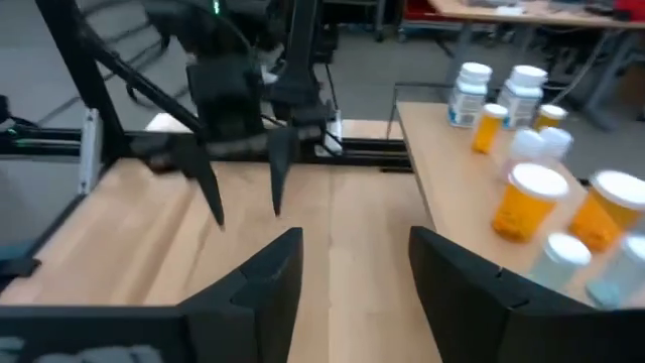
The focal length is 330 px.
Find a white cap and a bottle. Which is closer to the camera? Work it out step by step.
White cap: pixel (538, 182), depth: about 27.8 cm
Bottle: pixel (469, 91), depth: about 44.4 cm
Comparison: 27.8 < 44.4
Closer to the camera: white cap
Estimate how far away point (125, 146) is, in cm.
63.5
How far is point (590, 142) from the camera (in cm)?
229.8
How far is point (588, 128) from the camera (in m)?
2.448
